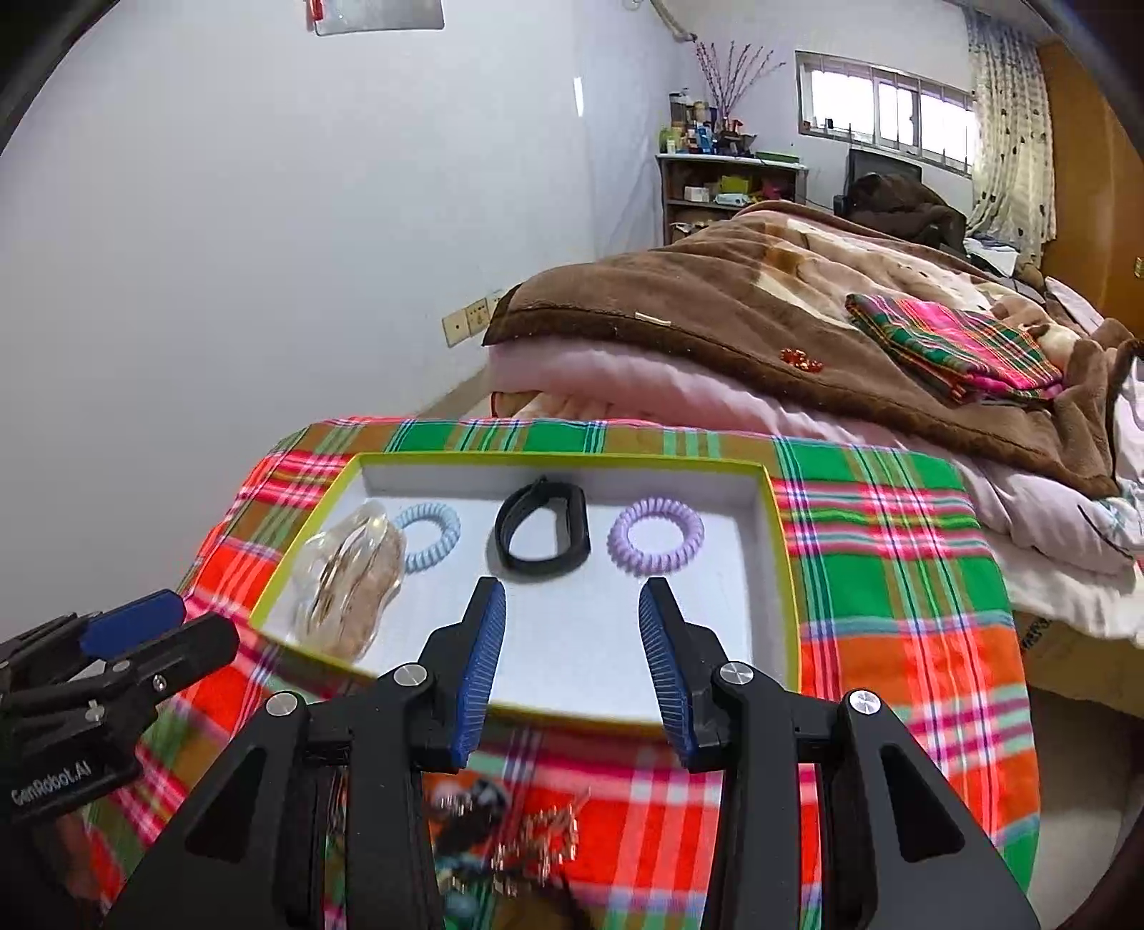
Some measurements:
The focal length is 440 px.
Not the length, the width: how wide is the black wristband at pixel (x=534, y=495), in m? approximately 0.053 metres
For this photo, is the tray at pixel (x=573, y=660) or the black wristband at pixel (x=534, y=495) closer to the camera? the tray
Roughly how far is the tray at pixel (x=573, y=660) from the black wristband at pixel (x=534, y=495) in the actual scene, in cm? approximately 10.7 centimetres
